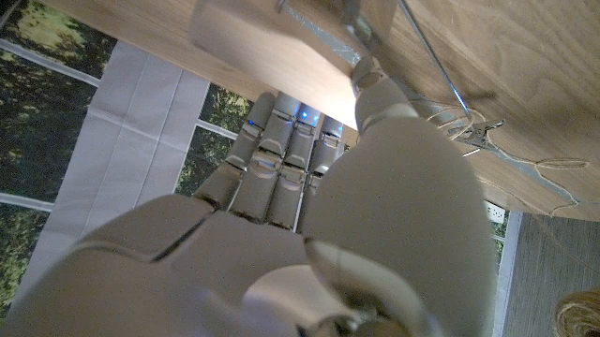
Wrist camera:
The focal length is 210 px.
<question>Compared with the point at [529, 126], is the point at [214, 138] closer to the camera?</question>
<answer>no</answer>
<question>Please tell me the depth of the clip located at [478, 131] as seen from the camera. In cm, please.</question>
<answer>30.1</answer>
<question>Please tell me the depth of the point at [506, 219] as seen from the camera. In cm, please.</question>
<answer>80.1</answer>
